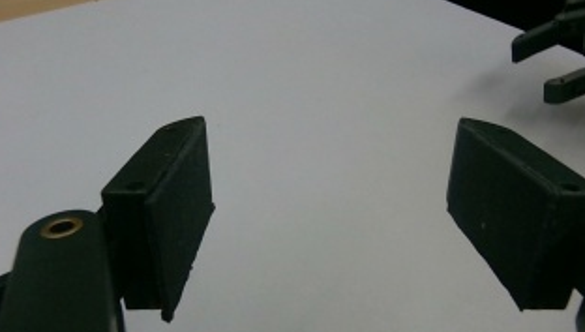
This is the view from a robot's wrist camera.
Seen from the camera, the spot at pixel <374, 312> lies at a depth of twenty-two centimetres.
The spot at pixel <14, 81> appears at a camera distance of thirty-one centimetres.
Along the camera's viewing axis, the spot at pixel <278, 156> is thirty centimetres out.
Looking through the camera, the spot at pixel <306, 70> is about thirty-nine centimetres away.
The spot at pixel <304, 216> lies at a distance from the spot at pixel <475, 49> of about thirty-six centimetres.
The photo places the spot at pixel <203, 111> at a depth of thirty-two centimetres.
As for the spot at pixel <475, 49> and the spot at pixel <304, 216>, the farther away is the spot at pixel <475, 49>.
